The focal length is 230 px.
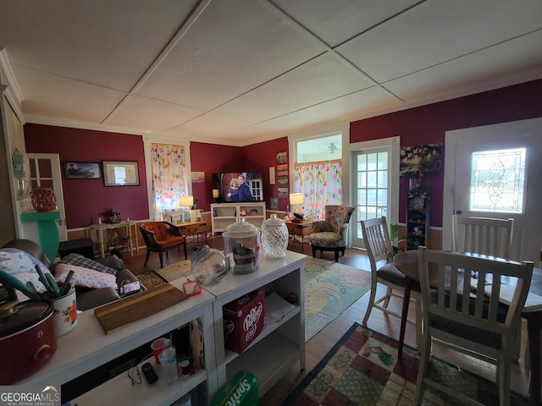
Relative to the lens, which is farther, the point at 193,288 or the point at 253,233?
the point at 253,233

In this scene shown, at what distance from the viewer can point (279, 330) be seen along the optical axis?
169cm

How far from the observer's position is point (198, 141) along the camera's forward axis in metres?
5.43

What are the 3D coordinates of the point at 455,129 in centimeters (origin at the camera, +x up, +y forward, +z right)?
(98, 303, 247)

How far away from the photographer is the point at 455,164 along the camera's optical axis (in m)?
3.04

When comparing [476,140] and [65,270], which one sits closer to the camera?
[65,270]

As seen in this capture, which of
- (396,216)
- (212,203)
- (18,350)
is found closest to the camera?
(18,350)

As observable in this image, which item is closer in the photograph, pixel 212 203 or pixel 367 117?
pixel 367 117

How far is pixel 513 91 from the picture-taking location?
8.61 feet

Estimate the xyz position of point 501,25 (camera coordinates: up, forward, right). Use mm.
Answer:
(1322, 1686, 1720)

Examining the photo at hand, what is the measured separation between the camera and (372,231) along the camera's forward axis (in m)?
2.17

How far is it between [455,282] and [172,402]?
1475 mm

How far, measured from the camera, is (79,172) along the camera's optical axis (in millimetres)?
3965

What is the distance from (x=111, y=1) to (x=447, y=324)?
280 cm

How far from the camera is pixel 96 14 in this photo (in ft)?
4.77

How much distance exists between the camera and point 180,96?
111 inches

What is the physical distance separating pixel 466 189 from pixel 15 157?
5.07 meters

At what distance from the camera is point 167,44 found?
5.87ft

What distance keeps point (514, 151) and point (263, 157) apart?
14.3 ft

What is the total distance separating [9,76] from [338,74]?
324cm

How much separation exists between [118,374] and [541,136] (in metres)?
4.25

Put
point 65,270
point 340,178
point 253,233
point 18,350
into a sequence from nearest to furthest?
point 18,350 < point 253,233 < point 65,270 < point 340,178

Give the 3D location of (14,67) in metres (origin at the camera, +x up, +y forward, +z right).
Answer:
(1.23, 2.05, -2.33)
